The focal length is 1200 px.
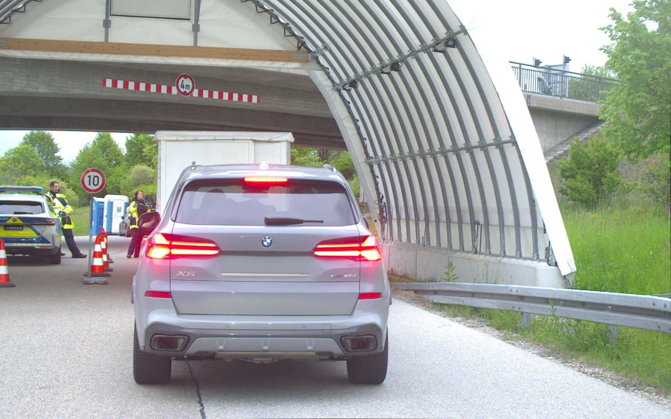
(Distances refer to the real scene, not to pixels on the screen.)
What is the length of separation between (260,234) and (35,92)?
29.2 meters

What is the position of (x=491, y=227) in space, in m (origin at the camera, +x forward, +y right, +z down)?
(20.46, 2.71, 0.38)

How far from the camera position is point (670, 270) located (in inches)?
579

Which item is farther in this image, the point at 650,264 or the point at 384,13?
the point at 384,13

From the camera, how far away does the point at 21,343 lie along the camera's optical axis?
11.9 meters

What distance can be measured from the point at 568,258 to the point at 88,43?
12677mm

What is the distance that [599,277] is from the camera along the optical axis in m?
16.6

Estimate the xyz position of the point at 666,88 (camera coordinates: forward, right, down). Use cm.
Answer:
(2683, 747, -260)

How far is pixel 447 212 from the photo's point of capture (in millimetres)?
22570

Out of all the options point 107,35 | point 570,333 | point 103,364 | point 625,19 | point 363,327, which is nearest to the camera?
point 363,327

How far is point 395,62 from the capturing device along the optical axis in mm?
22311

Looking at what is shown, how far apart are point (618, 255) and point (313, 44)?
10.7m

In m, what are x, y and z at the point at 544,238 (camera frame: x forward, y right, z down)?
(17.81, 3.14, 0.49)

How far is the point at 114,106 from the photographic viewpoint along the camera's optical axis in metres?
43.3

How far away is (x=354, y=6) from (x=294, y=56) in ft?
14.2

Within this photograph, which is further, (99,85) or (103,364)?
(99,85)

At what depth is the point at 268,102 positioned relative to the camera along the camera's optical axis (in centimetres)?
4106

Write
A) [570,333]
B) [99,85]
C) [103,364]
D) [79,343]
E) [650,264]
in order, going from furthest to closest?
[99,85], [650,264], [570,333], [79,343], [103,364]

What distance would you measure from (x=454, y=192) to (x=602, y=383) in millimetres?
12036

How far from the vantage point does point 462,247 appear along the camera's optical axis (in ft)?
72.6

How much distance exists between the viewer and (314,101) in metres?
42.5

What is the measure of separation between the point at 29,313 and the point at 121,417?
7.40 m

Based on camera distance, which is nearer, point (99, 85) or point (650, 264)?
point (650, 264)
